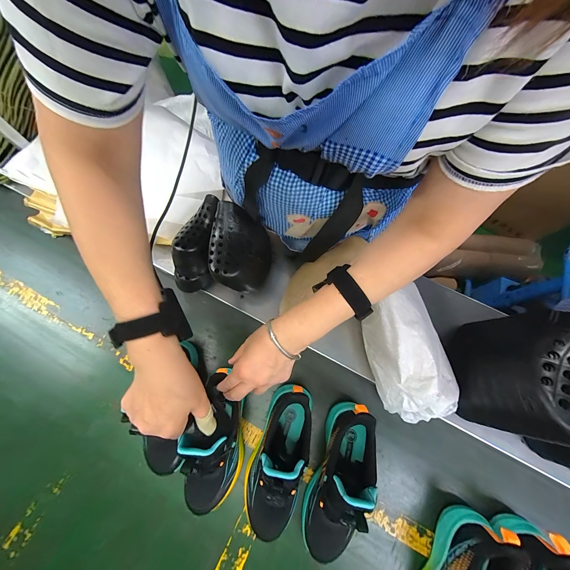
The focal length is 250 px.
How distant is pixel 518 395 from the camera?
12.15 inches

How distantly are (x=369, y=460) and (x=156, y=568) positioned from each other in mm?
358

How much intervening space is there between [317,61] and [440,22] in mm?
66

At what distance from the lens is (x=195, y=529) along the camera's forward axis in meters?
0.383

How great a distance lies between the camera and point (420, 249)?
0.820ft

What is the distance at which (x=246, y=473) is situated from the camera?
0.397 m

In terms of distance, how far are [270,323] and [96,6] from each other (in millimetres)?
302

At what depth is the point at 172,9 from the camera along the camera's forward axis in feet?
0.533

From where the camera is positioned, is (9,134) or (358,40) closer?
(358,40)

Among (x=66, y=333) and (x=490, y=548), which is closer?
(x=490, y=548)

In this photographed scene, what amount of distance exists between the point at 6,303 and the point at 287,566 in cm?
68.3

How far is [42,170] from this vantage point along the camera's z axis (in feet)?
1.656

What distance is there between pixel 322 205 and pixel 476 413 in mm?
369

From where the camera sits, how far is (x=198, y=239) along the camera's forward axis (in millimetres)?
410

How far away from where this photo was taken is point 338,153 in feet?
0.706

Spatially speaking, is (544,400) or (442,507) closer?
(544,400)

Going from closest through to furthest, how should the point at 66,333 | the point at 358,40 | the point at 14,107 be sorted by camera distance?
the point at 358,40, the point at 66,333, the point at 14,107

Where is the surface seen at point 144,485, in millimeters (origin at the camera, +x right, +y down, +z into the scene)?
(-226, 324, 398)

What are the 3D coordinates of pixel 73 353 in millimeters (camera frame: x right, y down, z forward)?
(-393, 126, 457)

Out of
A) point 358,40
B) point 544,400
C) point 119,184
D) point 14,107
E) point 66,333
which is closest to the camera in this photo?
point 358,40

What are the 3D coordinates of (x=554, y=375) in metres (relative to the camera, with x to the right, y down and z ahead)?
(0.317, 0.107, 0.290)

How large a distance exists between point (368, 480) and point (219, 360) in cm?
30.1

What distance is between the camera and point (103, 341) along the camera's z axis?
18.38 inches
